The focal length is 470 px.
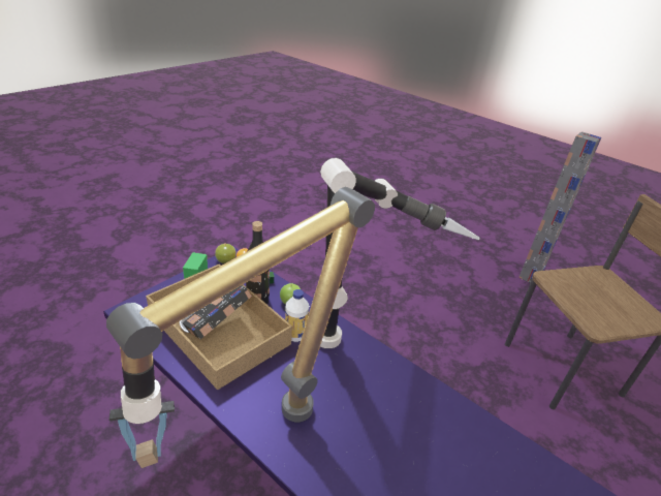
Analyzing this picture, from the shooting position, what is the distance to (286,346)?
1.411m

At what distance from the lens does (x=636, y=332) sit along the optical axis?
188.7 cm

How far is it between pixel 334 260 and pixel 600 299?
157.3 centimetres

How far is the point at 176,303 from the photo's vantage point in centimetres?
77.7

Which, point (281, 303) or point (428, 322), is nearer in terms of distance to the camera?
point (281, 303)

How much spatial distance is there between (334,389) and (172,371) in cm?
44.9

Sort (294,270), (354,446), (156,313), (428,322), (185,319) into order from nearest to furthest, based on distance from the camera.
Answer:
1. (156,313)
2. (354,446)
3. (185,319)
4. (428,322)
5. (294,270)

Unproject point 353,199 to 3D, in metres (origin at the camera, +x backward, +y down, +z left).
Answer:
(-0.946, -0.097, -0.047)

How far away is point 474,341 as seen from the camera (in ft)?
7.925

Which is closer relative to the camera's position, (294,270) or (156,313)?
(156,313)

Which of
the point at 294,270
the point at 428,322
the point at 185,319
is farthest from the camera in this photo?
the point at 294,270

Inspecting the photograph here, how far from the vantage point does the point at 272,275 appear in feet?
5.372

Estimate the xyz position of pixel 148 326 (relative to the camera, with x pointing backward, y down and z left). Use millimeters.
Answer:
(-737, 122, 285)

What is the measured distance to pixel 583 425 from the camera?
2.052 m

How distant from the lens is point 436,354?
7.601ft

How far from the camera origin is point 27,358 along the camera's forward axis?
82.39 inches

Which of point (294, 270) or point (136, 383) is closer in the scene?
point (136, 383)

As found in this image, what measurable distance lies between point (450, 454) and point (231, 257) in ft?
3.151

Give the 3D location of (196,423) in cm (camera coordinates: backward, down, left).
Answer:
(-190.1, 70.7, 54.0)

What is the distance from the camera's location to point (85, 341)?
2.198m

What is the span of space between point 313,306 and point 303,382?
20.4 cm

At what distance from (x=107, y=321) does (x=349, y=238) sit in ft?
1.569

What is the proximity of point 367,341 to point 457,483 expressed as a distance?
0.475m
